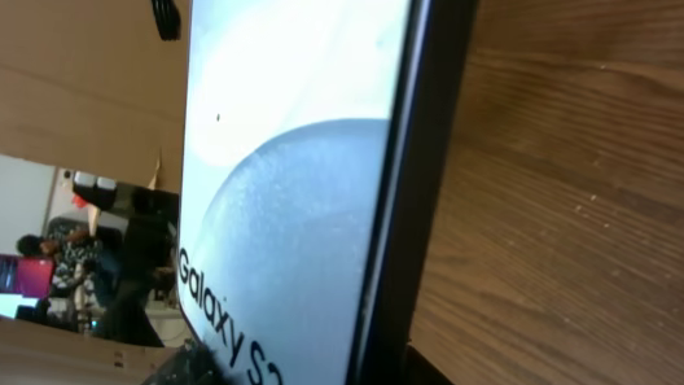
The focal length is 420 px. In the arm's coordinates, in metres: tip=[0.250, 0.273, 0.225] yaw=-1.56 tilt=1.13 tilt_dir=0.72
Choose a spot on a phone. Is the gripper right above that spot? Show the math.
Phone: at (327, 57)
Where the gripper would land: (662, 359)
Gap right in the picture ≈ 0.044 m, after correcting for the viewing angle (in raw pixels, the point is left of the landing spot)
Gap up in the picture ≈ 0.041 m
Picture right, in the arm's axes = (cos(yaw), sin(yaw)) = (cos(-1.56), sin(-1.56)) = (0.011, -1.000)
Picture up, in the arm's axes = (-sin(yaw), cos(yaw)) = (1.000, 0.011)
Move = gap right × picture right + gap up × picture up = 0.044 × (0.011, -1.000) + 0.041 × (1.000, 0.011) = (0.041, -0.044) m
Goal = tip + move = (0.250, 0.273) + (0.041, -0.044) = (0.291, 0.229) m
Length of the move = √(0.041² + (-0.044)²) = 0.060 m
Lined up (within 0.02 m)? 0.060 ≥ 0.02, so no
